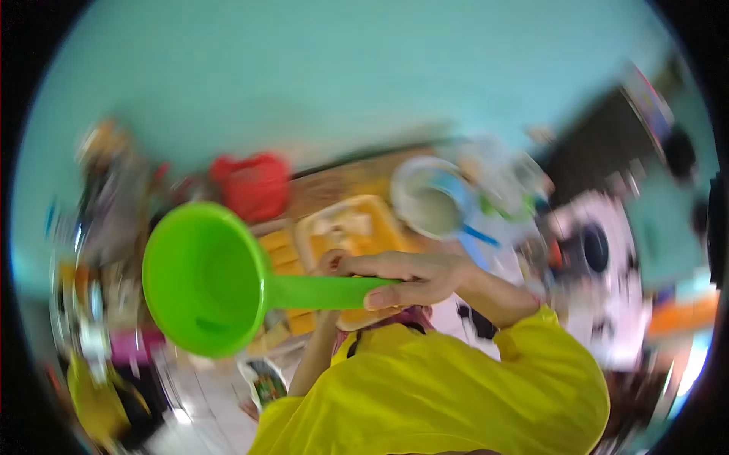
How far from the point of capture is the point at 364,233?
0.624 metres

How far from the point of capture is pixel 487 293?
256 millimetres

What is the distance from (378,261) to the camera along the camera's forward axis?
0.199 meters

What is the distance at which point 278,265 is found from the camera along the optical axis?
619 millimetres

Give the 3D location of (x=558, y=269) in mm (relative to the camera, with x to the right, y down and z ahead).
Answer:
(1342, 271, 1234)

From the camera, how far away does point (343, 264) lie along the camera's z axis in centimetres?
20.5

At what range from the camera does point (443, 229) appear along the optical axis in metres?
0.603

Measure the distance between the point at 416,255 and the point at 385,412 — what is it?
155 mm

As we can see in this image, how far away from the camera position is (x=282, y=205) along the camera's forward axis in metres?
0.681

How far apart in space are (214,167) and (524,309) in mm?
729

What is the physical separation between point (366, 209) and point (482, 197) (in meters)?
0.383

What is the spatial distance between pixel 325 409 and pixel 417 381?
0.108 m

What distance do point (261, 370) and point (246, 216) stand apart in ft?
1.970

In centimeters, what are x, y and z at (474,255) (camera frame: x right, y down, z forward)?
(29.2, 6.6, 59.9)

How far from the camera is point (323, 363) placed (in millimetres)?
380

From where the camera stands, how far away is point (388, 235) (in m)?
0.622

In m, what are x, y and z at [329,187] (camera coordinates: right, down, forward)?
(-0.130, -0.144, 0.748)
